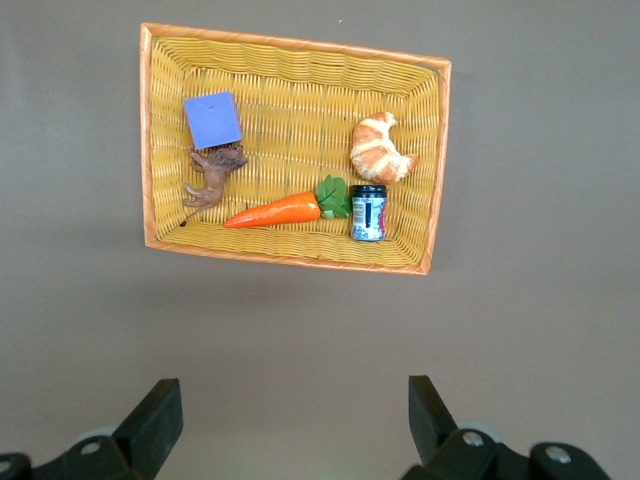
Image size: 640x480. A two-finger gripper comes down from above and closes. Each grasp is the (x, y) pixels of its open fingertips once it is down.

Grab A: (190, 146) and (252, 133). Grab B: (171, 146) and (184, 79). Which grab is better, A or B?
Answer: A

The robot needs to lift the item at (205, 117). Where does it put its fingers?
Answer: [[187, 129], [247, 117]]

